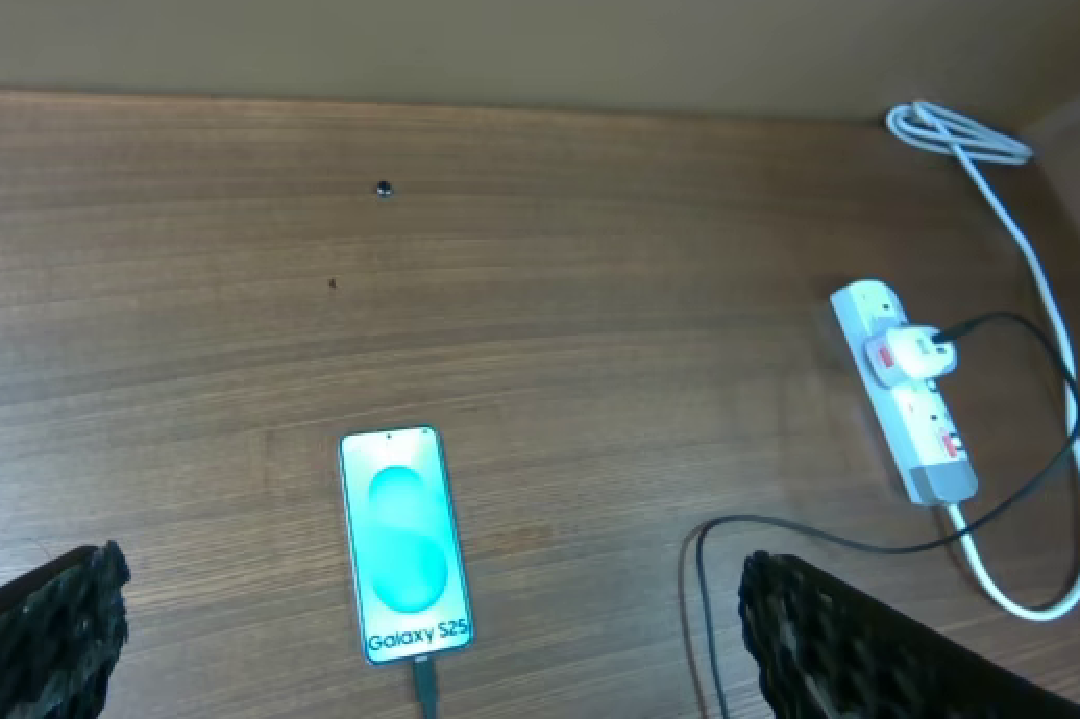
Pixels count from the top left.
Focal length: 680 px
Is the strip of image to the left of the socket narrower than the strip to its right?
no
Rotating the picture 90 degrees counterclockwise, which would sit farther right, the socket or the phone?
the phone
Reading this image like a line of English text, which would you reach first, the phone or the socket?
the phone
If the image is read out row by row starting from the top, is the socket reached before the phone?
yes
